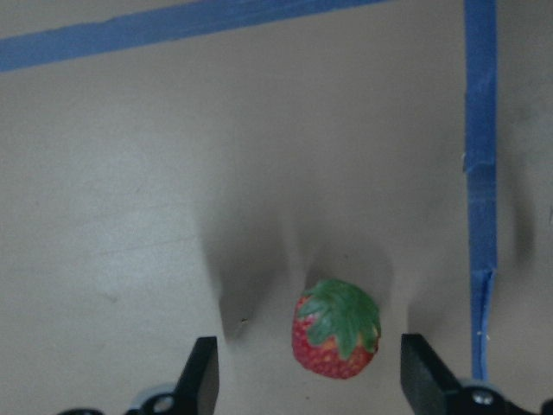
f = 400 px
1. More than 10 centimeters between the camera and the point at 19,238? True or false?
true
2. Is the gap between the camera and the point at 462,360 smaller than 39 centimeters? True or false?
true
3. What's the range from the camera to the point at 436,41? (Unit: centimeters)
13.0 centimeters
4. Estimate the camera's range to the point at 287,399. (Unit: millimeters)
169 millimeters
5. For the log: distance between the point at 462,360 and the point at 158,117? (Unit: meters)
0.151 meters
